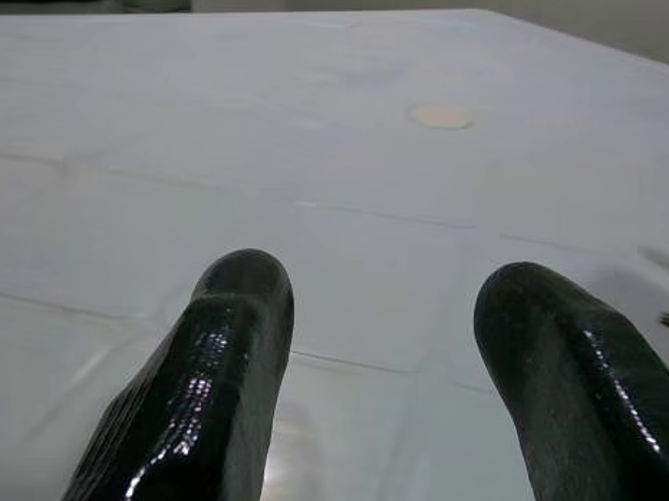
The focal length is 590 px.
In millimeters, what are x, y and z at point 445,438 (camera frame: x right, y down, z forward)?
(34, 58, 181)

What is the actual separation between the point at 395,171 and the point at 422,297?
0.124 m

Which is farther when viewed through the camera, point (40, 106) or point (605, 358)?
point (40, 106)

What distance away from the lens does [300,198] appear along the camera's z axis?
0.309m

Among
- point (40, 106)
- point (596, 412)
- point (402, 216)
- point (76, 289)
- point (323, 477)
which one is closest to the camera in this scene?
point (596, 412)

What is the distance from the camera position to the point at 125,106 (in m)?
0.405

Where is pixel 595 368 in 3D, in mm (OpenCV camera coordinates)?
(30, 14, 67)

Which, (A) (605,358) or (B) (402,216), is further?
(B) (402,216)

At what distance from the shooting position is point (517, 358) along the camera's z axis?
0.090 metres

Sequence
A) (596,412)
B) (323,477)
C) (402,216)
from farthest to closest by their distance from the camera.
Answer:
(402,216) → (323,477) → (596,412)

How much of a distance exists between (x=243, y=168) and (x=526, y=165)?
177 mm

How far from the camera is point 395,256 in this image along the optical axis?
0.877 feet

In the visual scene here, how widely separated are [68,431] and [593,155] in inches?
13.99

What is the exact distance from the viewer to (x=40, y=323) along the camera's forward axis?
21.2cm

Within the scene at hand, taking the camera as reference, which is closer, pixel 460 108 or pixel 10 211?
pixel 10 211

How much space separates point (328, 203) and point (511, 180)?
11.9cm

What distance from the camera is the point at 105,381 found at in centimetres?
19.1

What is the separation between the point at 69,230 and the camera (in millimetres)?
266

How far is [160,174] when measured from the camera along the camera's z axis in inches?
12.60

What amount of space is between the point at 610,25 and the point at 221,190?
79.1cm

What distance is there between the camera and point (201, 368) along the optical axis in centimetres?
6.5

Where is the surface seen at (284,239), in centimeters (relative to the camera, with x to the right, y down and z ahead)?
(-2.3, -0.6, 27.3)

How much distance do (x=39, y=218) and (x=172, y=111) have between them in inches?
6.20
